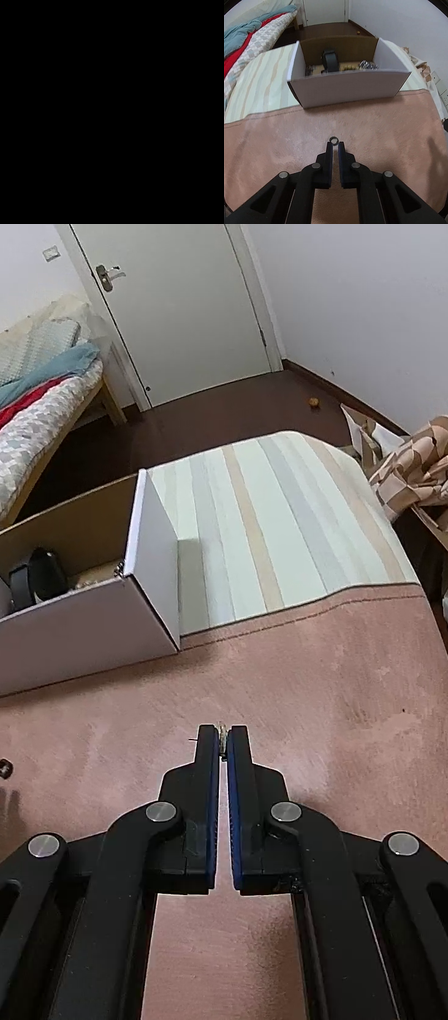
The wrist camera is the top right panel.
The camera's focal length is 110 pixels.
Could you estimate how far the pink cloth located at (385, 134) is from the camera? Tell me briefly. I'd estimate 15.6 cm.
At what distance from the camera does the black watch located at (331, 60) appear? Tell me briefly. The black watch located at (331, 60) sits about 17.4 cm away.
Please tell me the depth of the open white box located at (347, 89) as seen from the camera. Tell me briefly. Looks like 15.2 cm.
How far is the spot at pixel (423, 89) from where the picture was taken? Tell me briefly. It's roughly 20.5 cm from the lens.
